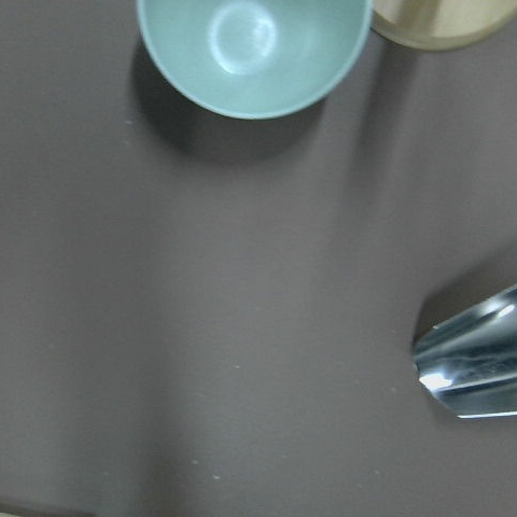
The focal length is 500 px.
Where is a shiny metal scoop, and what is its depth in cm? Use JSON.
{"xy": [493, 361], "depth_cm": 34.4}
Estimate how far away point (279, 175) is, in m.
0.352
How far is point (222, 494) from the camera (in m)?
0.365
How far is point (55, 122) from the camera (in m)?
0.344
